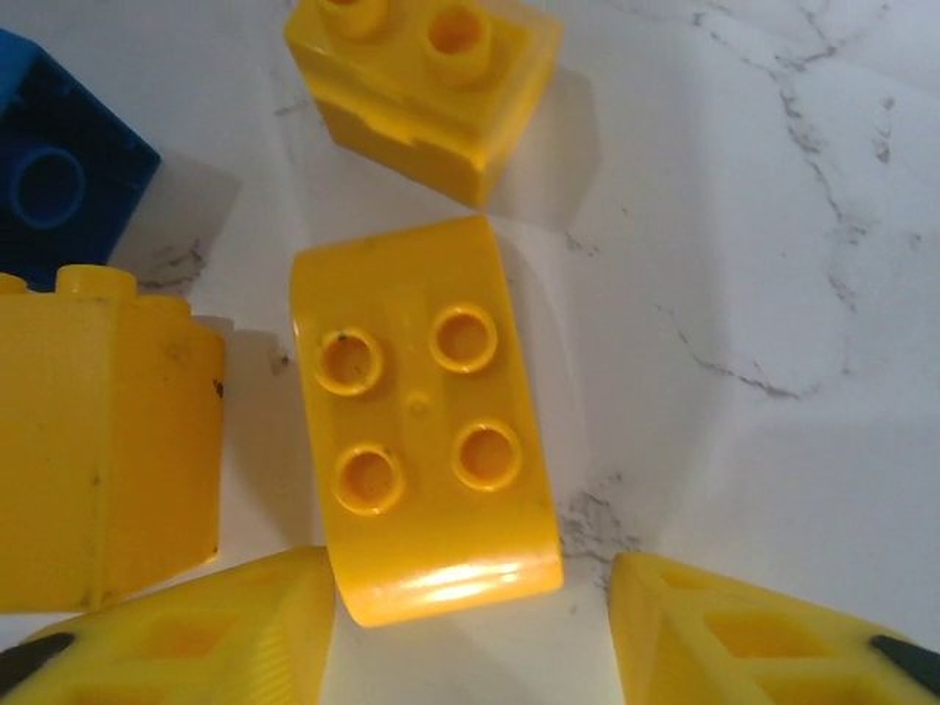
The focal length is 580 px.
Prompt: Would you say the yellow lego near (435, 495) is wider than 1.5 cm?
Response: Yep.

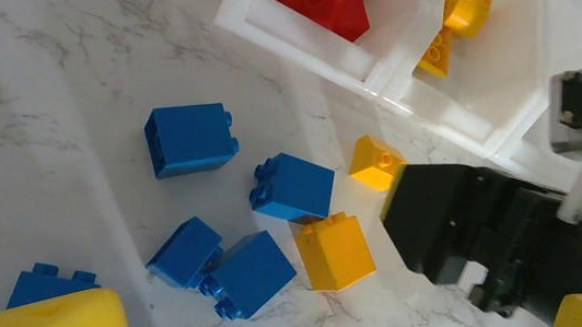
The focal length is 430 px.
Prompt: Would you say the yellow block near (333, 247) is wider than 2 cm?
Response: Yep.

